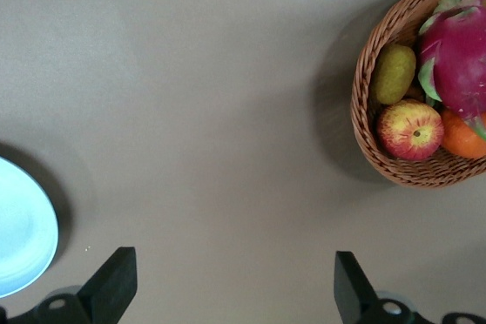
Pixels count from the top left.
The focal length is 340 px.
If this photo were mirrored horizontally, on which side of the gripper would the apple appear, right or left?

left

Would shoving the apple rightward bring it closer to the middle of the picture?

no

